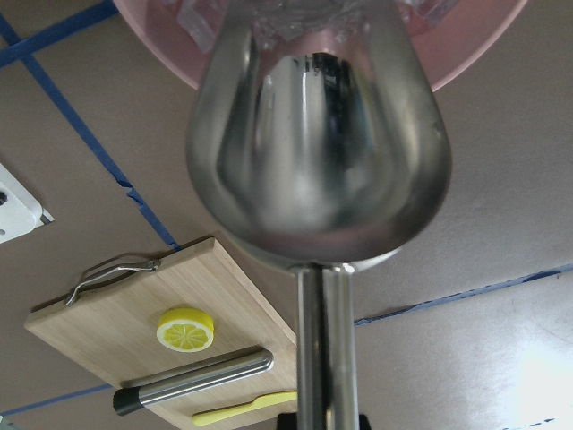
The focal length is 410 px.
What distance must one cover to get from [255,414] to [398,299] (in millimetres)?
283

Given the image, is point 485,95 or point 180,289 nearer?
point 485,95

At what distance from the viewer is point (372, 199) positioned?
0.419 feet

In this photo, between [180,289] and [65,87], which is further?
[180,289]

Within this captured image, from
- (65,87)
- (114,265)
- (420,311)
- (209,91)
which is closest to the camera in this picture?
(209,91)

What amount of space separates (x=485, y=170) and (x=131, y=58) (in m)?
0.30

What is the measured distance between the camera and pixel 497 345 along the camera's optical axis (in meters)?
0.54

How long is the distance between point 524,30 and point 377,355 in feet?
1.33

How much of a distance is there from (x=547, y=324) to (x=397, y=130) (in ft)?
1.66

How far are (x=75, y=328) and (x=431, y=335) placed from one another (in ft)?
1.37

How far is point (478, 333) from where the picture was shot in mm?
520

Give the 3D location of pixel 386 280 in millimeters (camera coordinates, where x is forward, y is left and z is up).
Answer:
(451, -107, -73)

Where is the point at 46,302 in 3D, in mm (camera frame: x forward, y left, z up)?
(451, 264, -97)

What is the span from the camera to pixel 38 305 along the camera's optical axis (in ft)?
1.48

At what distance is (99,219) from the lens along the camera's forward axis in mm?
381

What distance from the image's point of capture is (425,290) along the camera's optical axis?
1.519 ft

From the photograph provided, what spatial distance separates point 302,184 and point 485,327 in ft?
1.57

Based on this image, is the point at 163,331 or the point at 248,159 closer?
the point at 248,159

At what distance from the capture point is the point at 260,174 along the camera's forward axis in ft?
0.43

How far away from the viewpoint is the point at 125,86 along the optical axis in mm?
304

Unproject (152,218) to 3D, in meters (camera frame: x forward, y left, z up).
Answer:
(0.383, 0.125, -0.004)

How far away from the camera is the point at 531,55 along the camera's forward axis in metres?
0.30

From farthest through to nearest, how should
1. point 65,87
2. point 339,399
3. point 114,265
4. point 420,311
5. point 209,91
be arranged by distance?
point 420,311, point 114,265, point 65,87, point 209,91, point 339,399
